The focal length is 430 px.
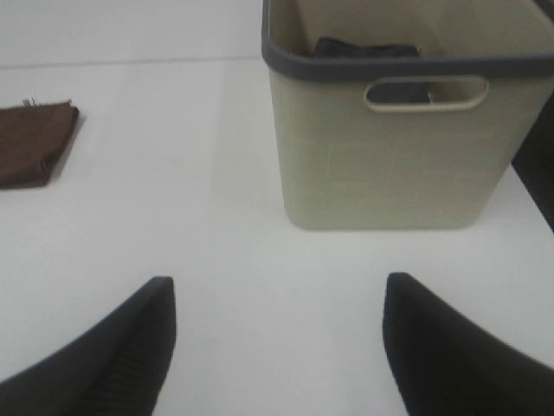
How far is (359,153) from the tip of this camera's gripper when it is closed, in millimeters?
287

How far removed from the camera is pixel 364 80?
1.080 ft

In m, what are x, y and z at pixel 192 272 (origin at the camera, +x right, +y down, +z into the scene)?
(-0.088, 0.083, 0.451)

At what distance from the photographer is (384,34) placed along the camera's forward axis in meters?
0.663

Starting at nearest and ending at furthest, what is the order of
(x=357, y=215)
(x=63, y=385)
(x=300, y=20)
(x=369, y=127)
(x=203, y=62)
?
(x=63, y=385) < (x=369, y=127) < (x=357, y=215) < (x=300, y=20) < (x=203, y=62)

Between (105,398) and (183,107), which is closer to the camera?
(105,398)

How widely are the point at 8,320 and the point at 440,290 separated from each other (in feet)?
1.378

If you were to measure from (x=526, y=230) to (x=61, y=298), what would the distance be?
0.495 m

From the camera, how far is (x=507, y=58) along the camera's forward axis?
31.8 cm

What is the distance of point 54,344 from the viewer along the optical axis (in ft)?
1.317

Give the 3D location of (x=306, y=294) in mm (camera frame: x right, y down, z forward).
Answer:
(30, 101, 431)

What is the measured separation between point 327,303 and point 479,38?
34.5 cm

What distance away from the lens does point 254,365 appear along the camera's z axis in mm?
386

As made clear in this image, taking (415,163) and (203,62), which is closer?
(415,163)

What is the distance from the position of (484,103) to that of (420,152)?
6.4 centimetres

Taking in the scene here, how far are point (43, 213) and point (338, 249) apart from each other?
1.130 ft

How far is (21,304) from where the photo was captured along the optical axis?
1.415 feet

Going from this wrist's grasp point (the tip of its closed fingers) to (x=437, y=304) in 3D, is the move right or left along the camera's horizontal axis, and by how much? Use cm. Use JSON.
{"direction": "right", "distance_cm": 3.6}

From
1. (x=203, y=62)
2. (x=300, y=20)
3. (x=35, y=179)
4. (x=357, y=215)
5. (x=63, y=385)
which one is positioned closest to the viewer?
(x=63, y=385)

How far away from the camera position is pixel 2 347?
0.401m

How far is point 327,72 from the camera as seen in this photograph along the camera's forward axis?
0.324 m

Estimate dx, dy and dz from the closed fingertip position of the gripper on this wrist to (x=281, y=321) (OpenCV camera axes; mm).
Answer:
(4, 90, 292)

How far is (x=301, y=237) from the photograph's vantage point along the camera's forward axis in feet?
1.572

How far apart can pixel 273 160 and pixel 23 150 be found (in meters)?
0.320

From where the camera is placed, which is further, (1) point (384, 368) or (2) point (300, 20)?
(2) point (300, 20)

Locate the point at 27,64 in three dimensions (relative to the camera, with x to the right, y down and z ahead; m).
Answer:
(-0.422, -0.217, 0.739)

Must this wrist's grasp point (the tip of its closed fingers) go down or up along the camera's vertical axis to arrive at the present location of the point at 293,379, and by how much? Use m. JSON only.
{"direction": "down", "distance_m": 0.129}
